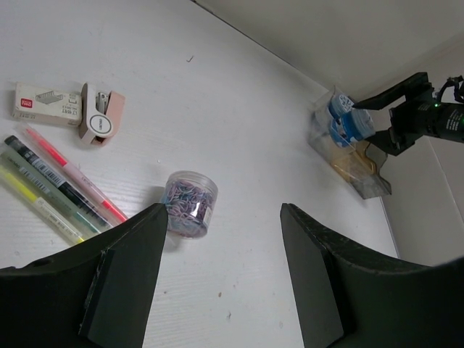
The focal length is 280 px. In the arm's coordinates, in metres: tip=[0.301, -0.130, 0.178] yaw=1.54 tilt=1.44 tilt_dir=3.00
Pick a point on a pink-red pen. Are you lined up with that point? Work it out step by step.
Pink-red pen: pixel (72, 175)
Where the gripper would land if lowered straight down: (112, 264)
Error right in the image ≈ -0.054 m
Error up in the image ≈ 0.071 m
Image right, in the arm's axes = (cos(yaw), sin(yaw)) = (cos(1.54), sin(1.54)) = (0.031, 1.000)
Image up, in the arm's axes = (-sin(yaw), cos(yaw)) = (-1.000, 0.031)
Move = error right · image right + error up · image up = -0.054 · (0.031, 1.000) + 0.071 · (-1.000, 0.031) = (-0.073, -0.052) m
New position = tip + move = (0.301, -0.130) + (-0.073, -0.052) = (0.228, -0.182) m
Length of the move = √((-0.073)² + (-0.052)²) = 0.090 m
Lined up (within 0.02 m)? 0.090 ≥ 0.02, so no
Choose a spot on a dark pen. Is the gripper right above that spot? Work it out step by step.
Dark pen: pixel (51, 177)
Where the gripper would land if lowered straight down: (112, 264)
Error right in the image ≈ -0.071 m
Error up in the image ≈ 0.064 m
Image right, in the arm's axes = (cos(yaw), sin(yaw)) = (cos(1.54), sin(1.54)) = (0.031, 1.000)
Image up, in the arm's axes = (-sin(yaw), cos(yaw)) = (-1.000, 0.031)
Move = error right · image right + error up · image up = -0.071 · (0.031, 1.000) + 0.064 · (-1.000, 0.031) = (-0.066, -0.069) m
New position = tip + move = (0.301, -0.130) + (-0.066, -0.069) = (0.235, -0.199) m
Length of the move = √((-0.066)² + (-0.069)²) = 0.095 m
Lined up (within 0.02 m)? 0.095 ≥ 0.02, so no
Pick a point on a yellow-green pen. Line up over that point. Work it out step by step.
Yellow-green pen: pixel (36, 197)
Where the gripper would land if lowered straight down: (112, 264)
Error right in the image ≈ -0.075 m
Error up in the image ≈ 0.044 m
Image right, in the arm's axes = (cos(yaw), sin(yaw)) = (cos(1.54), sin(1.54)) = (0.031, 1.000)
Image up, in the arm's axes = (-sin(yaw), cos(yaw)) = (-1.000, 0.031)
Move = error right · image right + error up · image up = -0.075 · (0.031, 1.000) + 0.044 · (-1.000, 0.031) = (-0.046, -0.074) m
New position = tip + move = (0.301, -0.130) + (-0.046, -0.074) = (0.255, -0.204) m
Length of the move = √((-0.046)² + (-0.074)²) = 0.087 m
Lined up to begin with (within 0.02 m)? 0.087 ≥ 0.02, so no
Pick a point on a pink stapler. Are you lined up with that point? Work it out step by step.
Pink stapler: pixel (100, 119)
Where the gripper would land if lowered straight down: (112, 264)
Error right in the image ≈ -0.049 m
Error up in the image ≈ 0.128 m
Image right, in the arm's axes = (cos(yaw), sin(yaw)) = (cos(1.54), sin(1.54)) = (0.031, 1.000)
Image up, in the arm's axes = (-sin(yaw), cos(yaw)) = (-1.000, 0.031)
Move = error right · image right + error up · image up = -0.049 · (0.031, 1.000) + 0.128 · (-1.000, 0.031) = (-0.130, -0.045) m
New position = tip + move = (0.301, -0.130) + (-0.130, -0.045) = (0.171, -0.175) m
Length of the move = √((-0.130)² + (-0.045)²) = 0.138 m
Lined up (within 0.02 m)? 0.138 ≥ 0.02, so no
